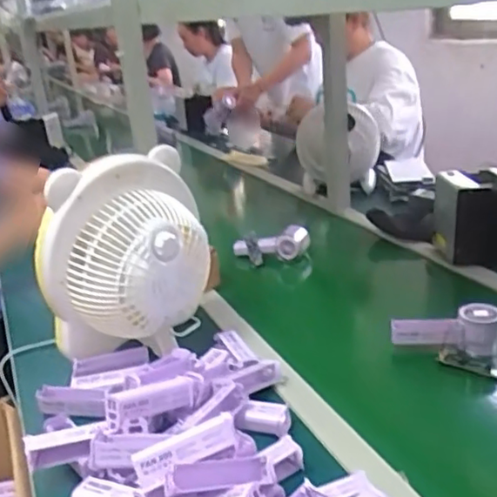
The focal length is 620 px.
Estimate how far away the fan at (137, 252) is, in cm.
83.0
